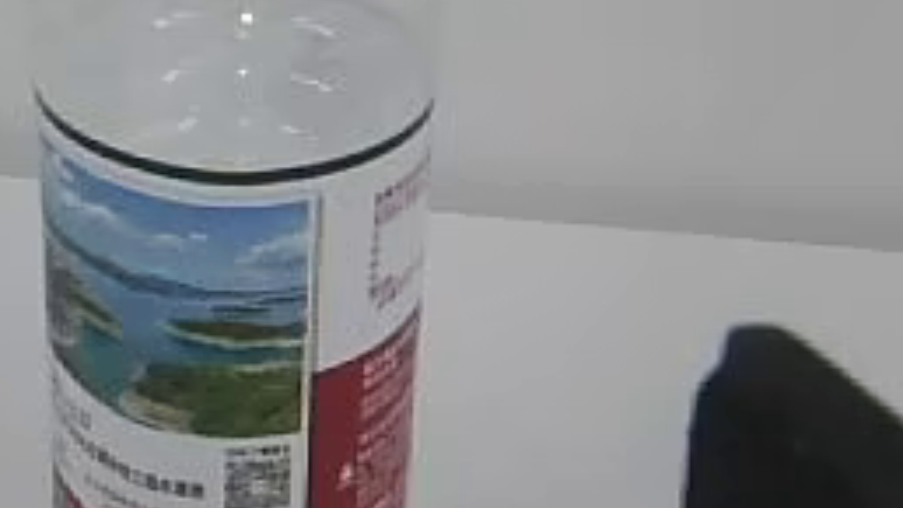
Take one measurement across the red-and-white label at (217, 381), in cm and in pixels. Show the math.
Physical size ≈ 5.8 cm
Edge pixels: (49, 378), (410, 385)
Apparent size = √((410 - 49)² + (385 - 378)²) = 361 px
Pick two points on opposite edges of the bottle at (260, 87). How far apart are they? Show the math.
Physical size ≈ 5.9 cm
Edge pixels: (36, 87), (432, 87)
Apparent size = 432 - 36 = 396 px
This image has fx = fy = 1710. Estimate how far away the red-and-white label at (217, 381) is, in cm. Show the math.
Distance = focal length × physical size / apparent size = 1710 × 5.8 / 361 = 27.5 cm
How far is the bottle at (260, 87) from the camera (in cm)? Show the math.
Distance = focal length × physical size / apparent size = 1710 × 5.9 / 396 = 25.5 cm
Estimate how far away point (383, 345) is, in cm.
26.5
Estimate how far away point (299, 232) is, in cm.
24.7
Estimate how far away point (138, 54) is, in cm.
24.3
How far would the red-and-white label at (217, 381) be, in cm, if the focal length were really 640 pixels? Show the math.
Distance = focal length × physical size / apparent size = 640 × 5.8 / 361 = 10.3 cm
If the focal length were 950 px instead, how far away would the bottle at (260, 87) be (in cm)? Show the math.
Distance = focal length × physical size / apparent size = 950 × 5.9 / 396 = 14.2 cm
